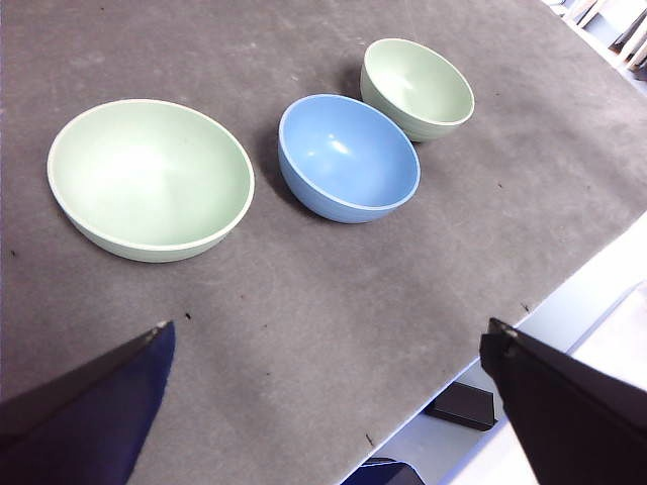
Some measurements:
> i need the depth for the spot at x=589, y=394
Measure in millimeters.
The camera is 75 mm from the spot at x=589, y=394.
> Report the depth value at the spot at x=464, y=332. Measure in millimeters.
Maybe 419 mm.
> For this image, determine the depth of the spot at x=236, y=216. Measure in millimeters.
Maybe 332 mm.
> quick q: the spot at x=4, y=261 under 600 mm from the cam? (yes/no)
yes
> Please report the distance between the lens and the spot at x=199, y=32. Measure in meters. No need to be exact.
0.52 m.
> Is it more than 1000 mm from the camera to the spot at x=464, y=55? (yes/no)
no
